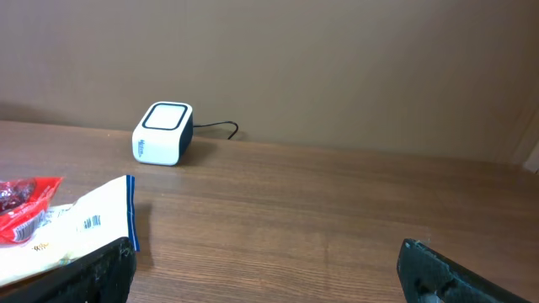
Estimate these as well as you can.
Input: Mirror this picture across its vertical midline: is the printed barcode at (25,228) now left or right of centre?
Output: right
Input: Suppose a sheet of paper hides the photo's left half. Would most of the printed barcode be hidden?
Output: yes
